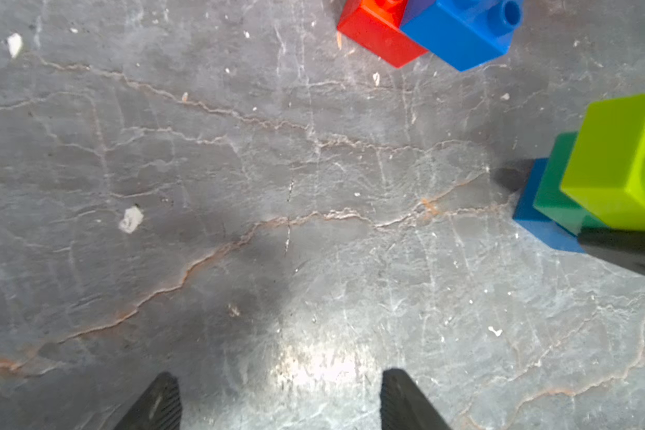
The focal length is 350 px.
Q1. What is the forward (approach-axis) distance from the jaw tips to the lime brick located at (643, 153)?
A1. 4.2cm

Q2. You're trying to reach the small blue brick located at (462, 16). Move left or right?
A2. right

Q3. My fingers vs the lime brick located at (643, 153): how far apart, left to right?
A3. 11.7cm right

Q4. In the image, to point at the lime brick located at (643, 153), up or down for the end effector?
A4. up

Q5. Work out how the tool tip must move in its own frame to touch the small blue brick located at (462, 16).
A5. 5.9cm right, 8.6cm up and 6.0cm forward

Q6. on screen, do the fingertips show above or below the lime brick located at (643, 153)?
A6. below

